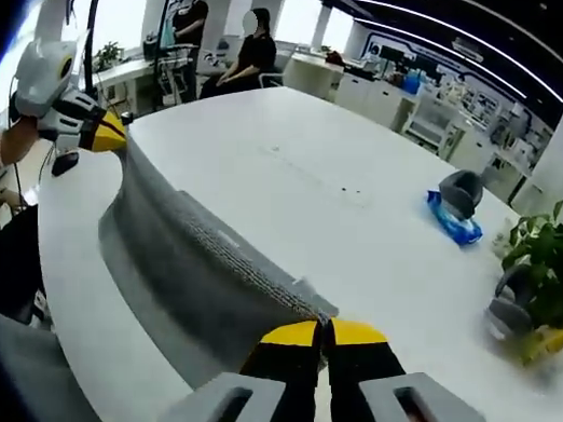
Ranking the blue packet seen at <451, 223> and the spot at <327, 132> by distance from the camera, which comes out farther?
spot at <327, 132>
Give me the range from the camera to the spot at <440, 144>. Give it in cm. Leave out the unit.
195.5
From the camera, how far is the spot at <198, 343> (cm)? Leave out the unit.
19.2
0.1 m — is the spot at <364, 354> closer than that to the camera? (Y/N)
Y
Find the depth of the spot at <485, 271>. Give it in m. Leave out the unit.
0.338
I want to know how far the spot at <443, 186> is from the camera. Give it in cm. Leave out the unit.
43.3
